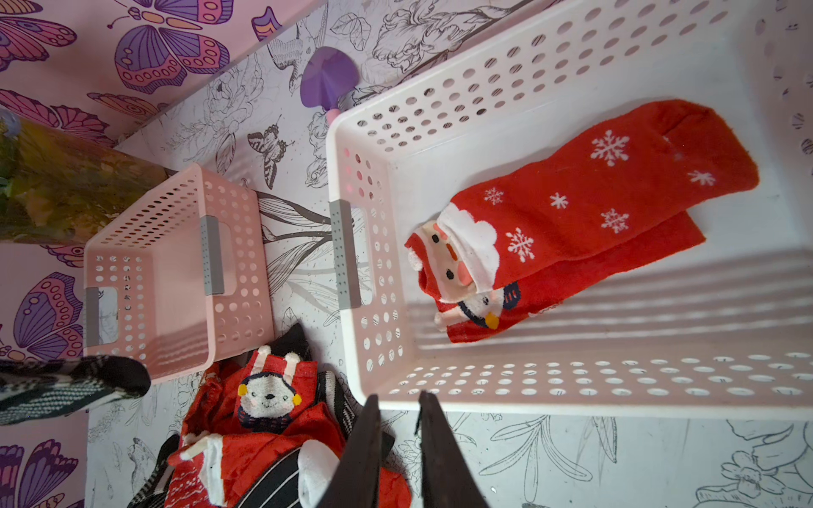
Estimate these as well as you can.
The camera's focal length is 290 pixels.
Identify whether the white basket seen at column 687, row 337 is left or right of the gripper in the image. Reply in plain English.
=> Relative to the end effector, the white basket seen at column 687, row 337 falls on the right.
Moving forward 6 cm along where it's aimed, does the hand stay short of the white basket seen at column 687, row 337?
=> yes
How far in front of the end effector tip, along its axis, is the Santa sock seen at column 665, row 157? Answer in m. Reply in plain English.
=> The along-axis distance from the fingertips to the Santa sock seen at column 665, row 157 works out to 0.119 m.
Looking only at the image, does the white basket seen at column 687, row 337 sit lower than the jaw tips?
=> No.
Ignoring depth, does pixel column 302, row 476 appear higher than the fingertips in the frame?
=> No.
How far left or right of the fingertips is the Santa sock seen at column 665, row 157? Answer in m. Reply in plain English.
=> The lateral move that lines the hand up with the Santa sock seen at column 665, row 157 is 0.162 m right.
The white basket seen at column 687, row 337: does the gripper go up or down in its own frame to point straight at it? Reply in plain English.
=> For pointing at the white basket seen at column 687, row 337, the required vertical shift in the gripper's own frame is down.
